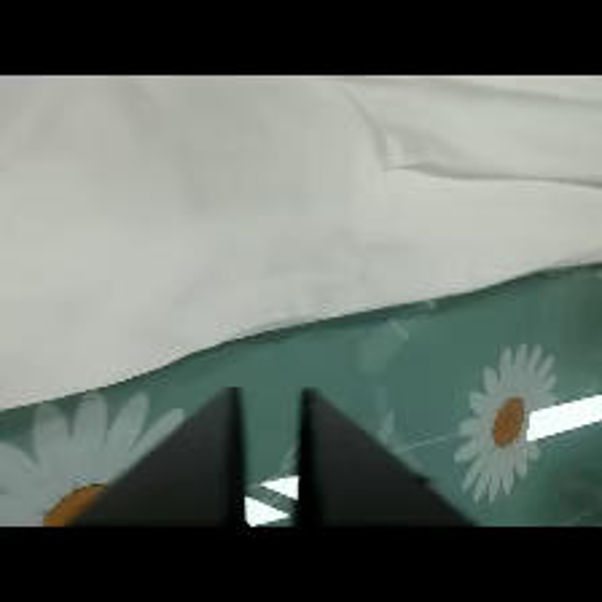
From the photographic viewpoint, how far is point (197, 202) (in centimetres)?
28.5

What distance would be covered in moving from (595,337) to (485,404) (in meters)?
0.15

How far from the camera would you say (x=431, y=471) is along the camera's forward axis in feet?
1.42

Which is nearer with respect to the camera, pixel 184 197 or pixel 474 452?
pixel 184 197

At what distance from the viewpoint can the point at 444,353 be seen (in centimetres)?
41.6

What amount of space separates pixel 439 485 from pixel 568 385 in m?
0.16

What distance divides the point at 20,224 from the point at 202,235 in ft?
0.26

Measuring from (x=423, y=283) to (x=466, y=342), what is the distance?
66mm

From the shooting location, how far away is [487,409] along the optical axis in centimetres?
46.0

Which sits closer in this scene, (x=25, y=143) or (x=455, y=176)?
(x=25, y=143)

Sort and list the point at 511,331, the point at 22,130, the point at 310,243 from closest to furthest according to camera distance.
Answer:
the point at 22,130 < the point at 310,243 < the point at 511,331

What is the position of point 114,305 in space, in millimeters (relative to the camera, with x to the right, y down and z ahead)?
(-70, -3, 272)

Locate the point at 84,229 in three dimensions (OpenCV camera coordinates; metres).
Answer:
(-0.078, -0.033, 0.258)

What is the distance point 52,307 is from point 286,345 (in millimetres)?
123

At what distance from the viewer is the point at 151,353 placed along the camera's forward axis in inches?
11.31

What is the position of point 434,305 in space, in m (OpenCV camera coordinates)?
(0.095, -0.004, 0.400)

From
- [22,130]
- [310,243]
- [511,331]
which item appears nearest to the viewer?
[22,130]

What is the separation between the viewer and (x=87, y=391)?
272 millimetres

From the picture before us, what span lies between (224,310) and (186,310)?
0.02 metres

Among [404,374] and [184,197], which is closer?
[184,197]

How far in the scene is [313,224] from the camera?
328mm

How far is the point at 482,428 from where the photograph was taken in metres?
0.46

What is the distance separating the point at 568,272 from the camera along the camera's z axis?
1.603 feet
